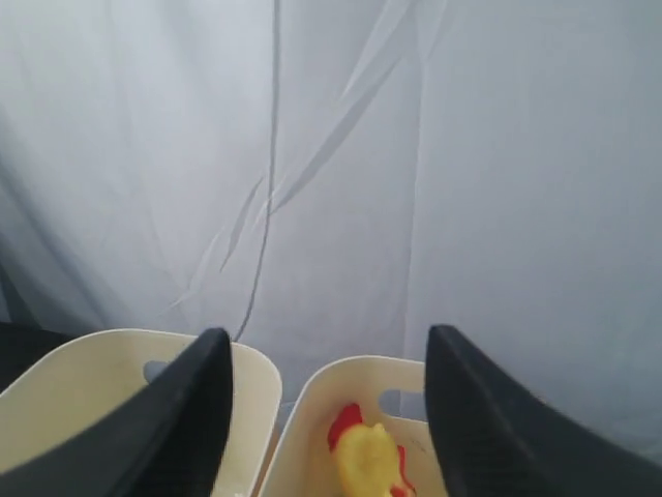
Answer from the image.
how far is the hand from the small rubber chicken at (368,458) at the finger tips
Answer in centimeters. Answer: 28.2 cm away.
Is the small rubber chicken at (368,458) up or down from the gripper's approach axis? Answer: Move down.
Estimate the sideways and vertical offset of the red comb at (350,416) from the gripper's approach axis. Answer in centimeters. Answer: Go 1.9 cm right and 20.6 cm down.
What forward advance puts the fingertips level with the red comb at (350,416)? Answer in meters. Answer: 0.221 m or so.
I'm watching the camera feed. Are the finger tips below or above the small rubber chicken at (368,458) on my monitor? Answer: The finger tips appear above the small rubber chicken at (368,458) in the image.
